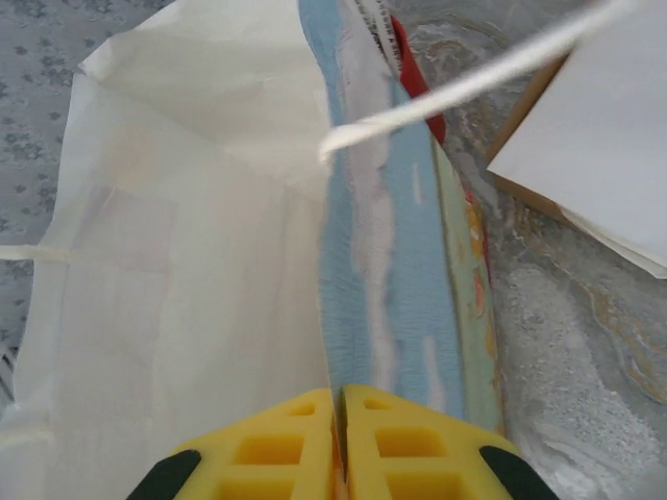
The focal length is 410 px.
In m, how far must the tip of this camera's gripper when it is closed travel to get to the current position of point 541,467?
0.266

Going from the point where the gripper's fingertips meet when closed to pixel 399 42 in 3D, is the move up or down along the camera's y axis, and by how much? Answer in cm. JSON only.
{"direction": "up", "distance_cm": 18.7}

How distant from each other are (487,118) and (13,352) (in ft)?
2.543

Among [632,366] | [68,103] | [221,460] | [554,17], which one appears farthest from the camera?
[68,103]

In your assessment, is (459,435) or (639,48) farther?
(639,48)

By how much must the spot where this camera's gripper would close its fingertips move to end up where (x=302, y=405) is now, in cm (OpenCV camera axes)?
(-0.7, -0.4, -1.3)

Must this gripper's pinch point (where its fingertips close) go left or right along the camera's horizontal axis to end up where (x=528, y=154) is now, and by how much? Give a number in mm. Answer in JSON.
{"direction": "right", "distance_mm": 133}

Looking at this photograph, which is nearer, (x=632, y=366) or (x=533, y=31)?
(x=632, y=366)

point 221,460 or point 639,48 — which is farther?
point 639,48

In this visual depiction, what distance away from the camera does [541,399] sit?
0.960 ft

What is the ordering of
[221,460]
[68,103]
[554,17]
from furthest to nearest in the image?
[68,103], [554,17], [221,460]

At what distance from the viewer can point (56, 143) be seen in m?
0.596

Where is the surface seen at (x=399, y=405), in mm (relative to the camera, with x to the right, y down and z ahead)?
(12, 30, 78)

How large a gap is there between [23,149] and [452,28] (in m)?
0.585

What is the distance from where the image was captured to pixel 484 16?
38.0 centimetres

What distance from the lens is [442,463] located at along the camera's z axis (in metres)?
0.059

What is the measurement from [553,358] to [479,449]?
274 mm

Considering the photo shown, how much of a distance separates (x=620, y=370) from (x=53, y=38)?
2.416 feet

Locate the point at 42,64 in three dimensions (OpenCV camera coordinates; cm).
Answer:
(-39.8, -25.3, 54.7)

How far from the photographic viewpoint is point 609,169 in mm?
259

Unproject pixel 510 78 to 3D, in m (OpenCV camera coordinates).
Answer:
(0.154, -0.151, 0.355)

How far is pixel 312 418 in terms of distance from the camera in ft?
0.243

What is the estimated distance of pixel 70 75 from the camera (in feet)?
1.895

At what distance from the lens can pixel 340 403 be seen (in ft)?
0.266

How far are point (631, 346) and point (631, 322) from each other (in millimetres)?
16

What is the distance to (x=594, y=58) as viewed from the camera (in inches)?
11.20

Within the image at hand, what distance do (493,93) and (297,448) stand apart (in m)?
0.368
